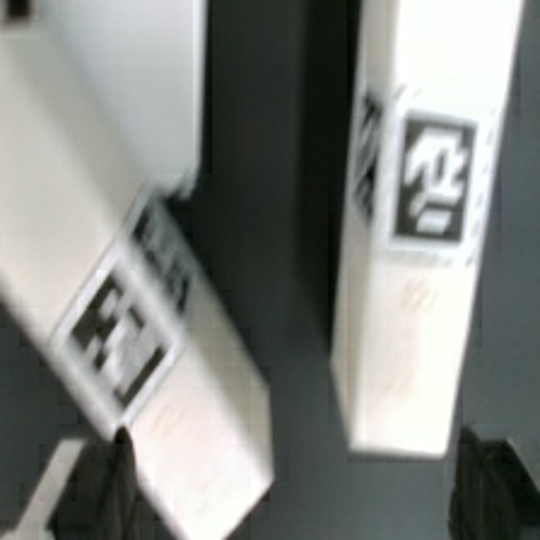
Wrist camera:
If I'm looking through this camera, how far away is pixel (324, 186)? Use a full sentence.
Pixel (324, 186) is at a depth of 0.134 m.

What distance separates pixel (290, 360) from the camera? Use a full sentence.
The distance from the camera to pixel (290, 360) is 0.149 m.

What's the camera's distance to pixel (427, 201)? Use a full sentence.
The camera sees pixel (427, 201) at a depth of 0.104 m.

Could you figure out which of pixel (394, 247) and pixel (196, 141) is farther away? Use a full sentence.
Out of pixel (394, 247) and pixel (196, 141), the one further from the camera is pixel (196, 141).

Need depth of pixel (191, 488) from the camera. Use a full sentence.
From where the picture was taken, pixel (191, 488) is about 0.120 m away.

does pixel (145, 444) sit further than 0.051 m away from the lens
Yes

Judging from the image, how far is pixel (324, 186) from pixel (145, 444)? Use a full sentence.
The 3D distance between pixel (324, 186) and pixel (145, 444) comes to 0.075 m.

